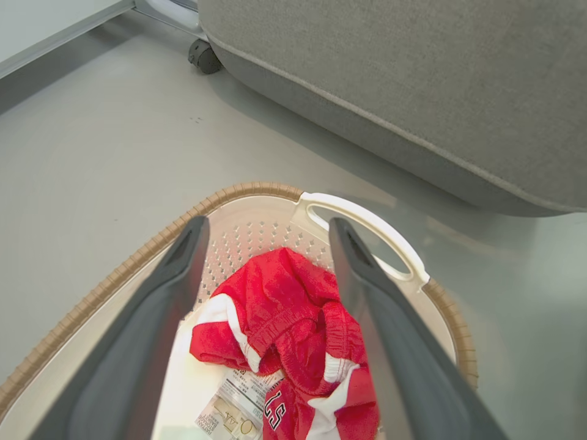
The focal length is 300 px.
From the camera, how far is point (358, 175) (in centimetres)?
46.9

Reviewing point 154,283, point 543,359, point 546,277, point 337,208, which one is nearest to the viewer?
point 154,283

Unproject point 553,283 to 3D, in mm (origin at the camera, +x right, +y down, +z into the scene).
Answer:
(350, 86, 429)

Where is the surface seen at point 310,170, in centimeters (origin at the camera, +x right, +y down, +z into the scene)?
(2.5, -7.6, 46.1)

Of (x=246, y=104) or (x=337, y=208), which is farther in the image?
(x=246, y=104)

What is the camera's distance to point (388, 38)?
29.0cm

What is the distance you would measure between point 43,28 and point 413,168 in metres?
0.594

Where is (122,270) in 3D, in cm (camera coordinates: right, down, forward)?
(-11.8, 3.5, 19.6)

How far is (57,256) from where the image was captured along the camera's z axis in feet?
1.108

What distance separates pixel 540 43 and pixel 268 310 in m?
0.319

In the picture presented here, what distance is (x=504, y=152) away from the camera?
0.317 meters

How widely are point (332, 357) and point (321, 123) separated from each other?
315mm

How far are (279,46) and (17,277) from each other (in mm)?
423

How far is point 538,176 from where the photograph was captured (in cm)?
31.9

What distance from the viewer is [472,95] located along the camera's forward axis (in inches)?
11.49

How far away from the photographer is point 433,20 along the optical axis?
0.866 feet

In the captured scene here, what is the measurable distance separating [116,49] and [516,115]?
0.653 meters

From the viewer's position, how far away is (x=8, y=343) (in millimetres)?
286

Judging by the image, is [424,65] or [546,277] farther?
[546,277]

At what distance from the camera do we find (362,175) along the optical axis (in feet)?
1.543

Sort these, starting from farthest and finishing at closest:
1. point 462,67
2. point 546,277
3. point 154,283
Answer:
point 546,277 → point 462,67 → point 154,283

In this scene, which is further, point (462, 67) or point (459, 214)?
point (459, 214)

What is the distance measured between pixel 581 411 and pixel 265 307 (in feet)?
1.262
